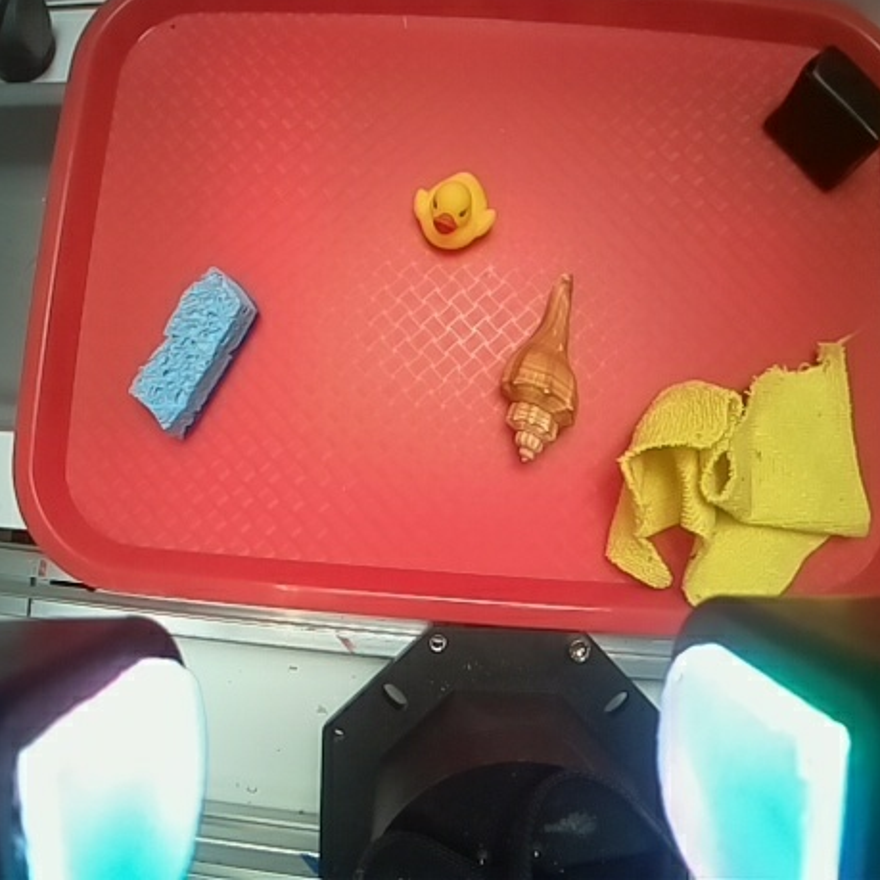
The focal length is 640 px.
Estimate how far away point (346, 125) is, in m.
0.308
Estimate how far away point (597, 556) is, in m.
0.284
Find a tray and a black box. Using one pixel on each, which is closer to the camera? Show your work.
Tray: pixel (98, 248), depth ≈ 30.8 cm
Black box: pixel (834, 117), depth ≈ 25.8 cm
Compare the depths: 25.8 < 30.8
Answer: black box
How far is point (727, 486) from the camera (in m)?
0.248
